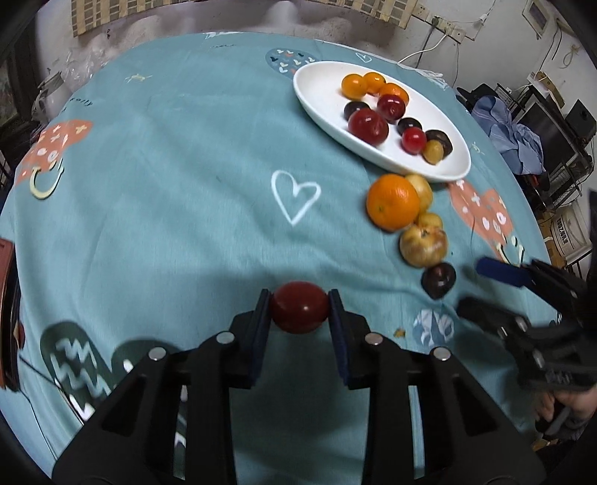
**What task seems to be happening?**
Picking up and moving fruit

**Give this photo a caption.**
A black gripper holds a dark-red round fruit above a teal tablecloth, with more fruit on and beside a white plate.

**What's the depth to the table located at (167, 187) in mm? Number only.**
163

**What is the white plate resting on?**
The white plate is on a table covered with a teal patterned cloth.

